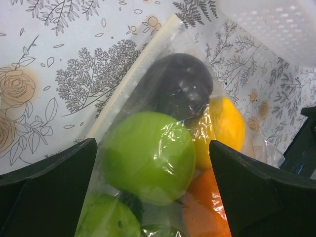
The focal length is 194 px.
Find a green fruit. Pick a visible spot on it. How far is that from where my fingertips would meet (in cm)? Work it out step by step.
Where the fingertips would meet: pixel (152, 143), depth ~ 14.9 cm
Green fruit: pixel (148, 155), depth ~ 14.4 cm
Forward = object depth - fingertip depth = 14.4 - 14.9 = -0.5 cm
Right of the fingertips ~ -0.3 cm
Down from the fingertips ~ 0.8 cm
Total distance = sqrt(forward**2 + right**2 + down**2) = sqrt((-0.5)**2 + (-0.3)**2 + 0.8**2) = 1.0 cm
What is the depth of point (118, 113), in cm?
18.8
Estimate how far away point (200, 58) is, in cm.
23.7
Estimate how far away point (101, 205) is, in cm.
15.2
